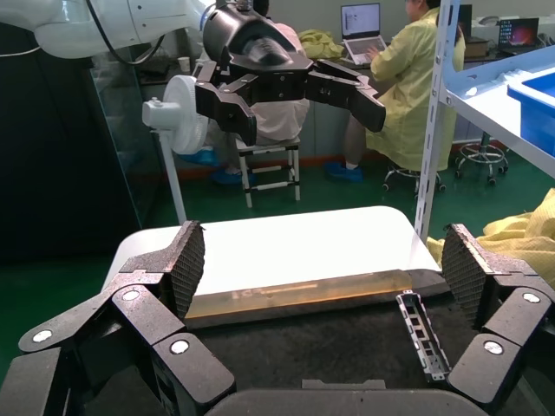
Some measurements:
- Compute the depth of the felt seen at [307, 347] in camera coordinates.
- 0.50 m
- i need the depth for the spot at pixel [316, 176]
- 2.63 m
- Need depth of the spot at pixel [291, 136] from the camera.
- 2.10 m
- Looking at this photo, is the spot at pixel [156, 166] farther from the camera than the spot at pixel [313, 229]?
- Yep
- Of the spot at pixel [75, 181] and the spot at pixel [230, 344], which is a longer way from the camera?
- The spot at pixel [75, 181]
- What's the 3D distance the spot at pixel [313, 229] to the felt seen at [307, 347]?
- 0.30 m
